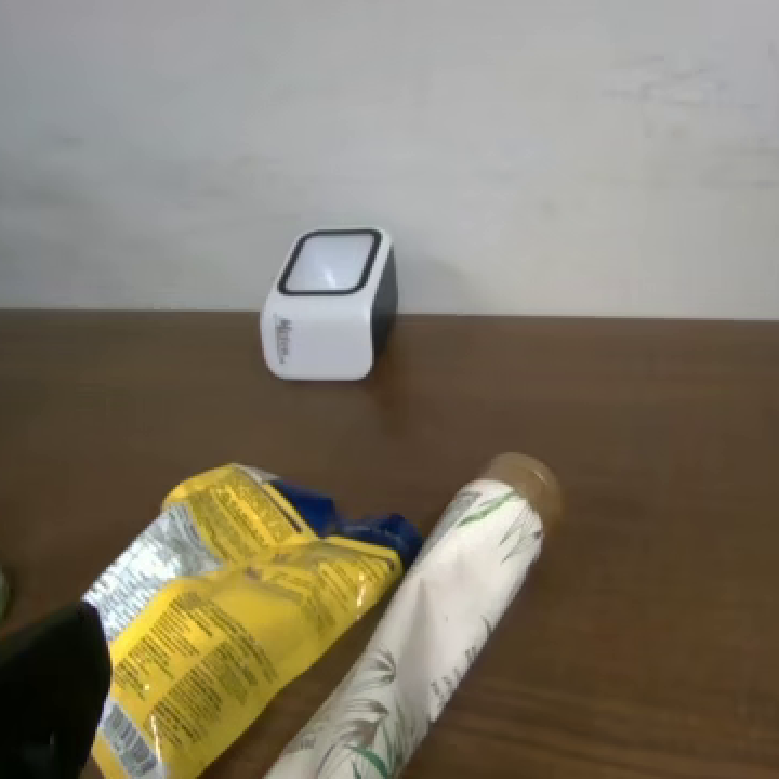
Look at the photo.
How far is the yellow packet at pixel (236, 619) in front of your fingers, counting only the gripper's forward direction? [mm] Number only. 158
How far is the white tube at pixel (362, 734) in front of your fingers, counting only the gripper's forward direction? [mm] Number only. 83
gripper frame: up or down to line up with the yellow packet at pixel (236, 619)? down
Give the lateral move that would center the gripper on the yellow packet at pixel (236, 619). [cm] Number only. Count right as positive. -9.2
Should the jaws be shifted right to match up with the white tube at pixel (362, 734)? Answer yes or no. no
